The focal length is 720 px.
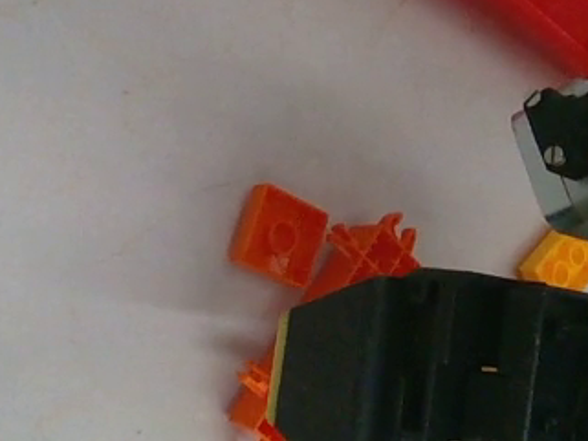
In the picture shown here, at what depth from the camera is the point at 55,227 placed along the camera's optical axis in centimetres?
23.6

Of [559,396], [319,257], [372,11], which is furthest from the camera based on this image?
[372,11]

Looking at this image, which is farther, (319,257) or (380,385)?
(319,257)

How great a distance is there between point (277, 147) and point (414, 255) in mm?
85

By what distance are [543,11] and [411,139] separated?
3.13 inches

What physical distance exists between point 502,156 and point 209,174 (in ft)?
0.535

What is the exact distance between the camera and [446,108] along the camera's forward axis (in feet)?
1.132

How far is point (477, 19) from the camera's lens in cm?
36.0

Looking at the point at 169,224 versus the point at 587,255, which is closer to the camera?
the point at 169,224

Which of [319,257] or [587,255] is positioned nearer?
[319,257]

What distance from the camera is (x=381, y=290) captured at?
189 millimetres

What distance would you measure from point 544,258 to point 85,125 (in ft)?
0.760

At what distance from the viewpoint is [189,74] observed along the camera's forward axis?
269 mm

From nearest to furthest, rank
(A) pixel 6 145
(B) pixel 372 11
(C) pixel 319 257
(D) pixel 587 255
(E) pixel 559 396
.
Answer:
(E) pixel 559 396 → (A) pixel 6 145 → (C) pixel 319 257 → (B) pixel 372 11 → (D) pixel 587 255

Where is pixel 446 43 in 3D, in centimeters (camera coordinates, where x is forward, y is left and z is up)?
(34.8, -6.9, 8.2)

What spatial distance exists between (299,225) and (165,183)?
55mm

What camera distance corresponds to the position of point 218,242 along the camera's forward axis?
272mm

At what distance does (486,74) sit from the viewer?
1.188 feet

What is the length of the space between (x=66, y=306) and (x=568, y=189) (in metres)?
0.159

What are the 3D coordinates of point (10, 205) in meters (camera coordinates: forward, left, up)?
(0.227, 0.093, 0.005)

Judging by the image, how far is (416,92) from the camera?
1.098ft

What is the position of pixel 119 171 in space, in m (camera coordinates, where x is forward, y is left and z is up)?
(0.250, 0.062, 0.017)

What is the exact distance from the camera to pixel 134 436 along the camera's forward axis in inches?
9.77
